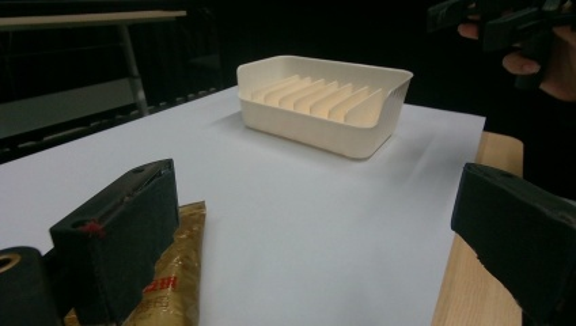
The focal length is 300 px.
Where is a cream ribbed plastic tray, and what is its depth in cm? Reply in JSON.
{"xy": [326, 103], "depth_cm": 40.7}
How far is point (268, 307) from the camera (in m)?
0.201
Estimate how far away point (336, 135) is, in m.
0.370
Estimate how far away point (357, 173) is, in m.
0.354
